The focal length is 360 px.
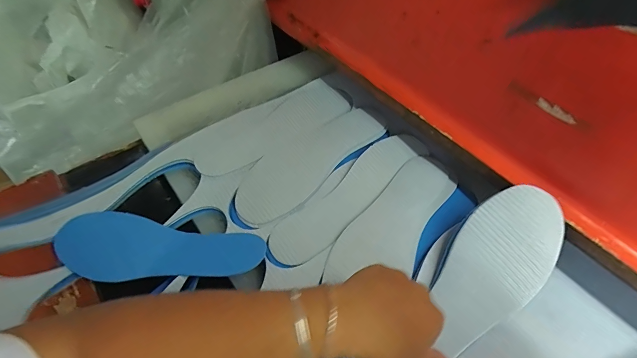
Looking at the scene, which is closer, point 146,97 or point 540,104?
point 540,104

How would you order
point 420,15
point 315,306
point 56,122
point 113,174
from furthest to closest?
point 56,122, point 113,174, point 420,15, point 315,306

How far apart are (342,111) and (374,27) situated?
0.138 meters

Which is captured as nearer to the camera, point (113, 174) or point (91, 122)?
point (113, 174)

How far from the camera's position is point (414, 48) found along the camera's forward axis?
458 mm

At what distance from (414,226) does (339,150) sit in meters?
0.158

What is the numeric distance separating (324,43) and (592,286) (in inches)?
19.84

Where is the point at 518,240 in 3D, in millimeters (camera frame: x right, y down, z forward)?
(217, 67, 386)

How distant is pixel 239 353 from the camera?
26.9cm

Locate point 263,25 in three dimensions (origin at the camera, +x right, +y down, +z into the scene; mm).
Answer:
(-102, -284, 655)

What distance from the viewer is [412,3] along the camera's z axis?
0.437 m

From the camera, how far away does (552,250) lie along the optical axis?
1.219ft

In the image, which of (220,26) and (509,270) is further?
(220,26)

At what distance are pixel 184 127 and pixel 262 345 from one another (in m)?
0.471

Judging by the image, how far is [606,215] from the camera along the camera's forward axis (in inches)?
14.35

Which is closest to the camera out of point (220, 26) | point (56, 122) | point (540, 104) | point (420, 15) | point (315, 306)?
point (315, 306)

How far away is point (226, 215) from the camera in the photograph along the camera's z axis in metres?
0.463

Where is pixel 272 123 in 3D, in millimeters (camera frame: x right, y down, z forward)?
(-72, -86, 552)

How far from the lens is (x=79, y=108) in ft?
2.199

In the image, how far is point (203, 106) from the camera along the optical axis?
0.635 m

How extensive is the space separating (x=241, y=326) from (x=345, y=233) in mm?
199

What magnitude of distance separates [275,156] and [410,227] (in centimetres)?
21.5

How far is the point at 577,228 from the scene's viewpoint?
1.232 feet
